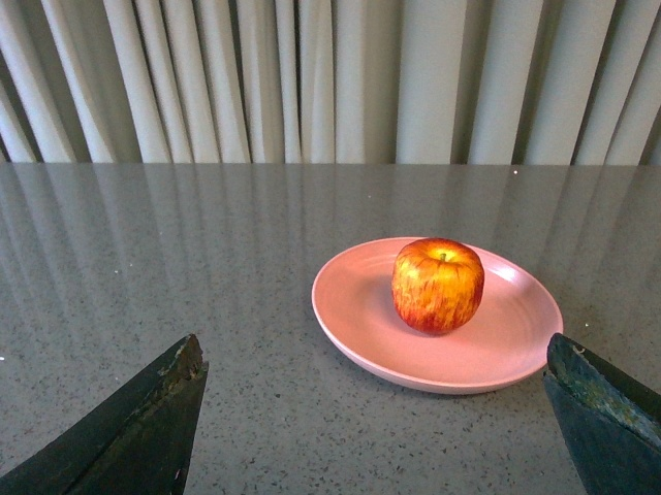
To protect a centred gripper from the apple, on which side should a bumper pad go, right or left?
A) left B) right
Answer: B
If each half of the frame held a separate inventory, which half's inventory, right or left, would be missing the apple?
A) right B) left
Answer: B
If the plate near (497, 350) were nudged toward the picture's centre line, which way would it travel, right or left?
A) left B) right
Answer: A
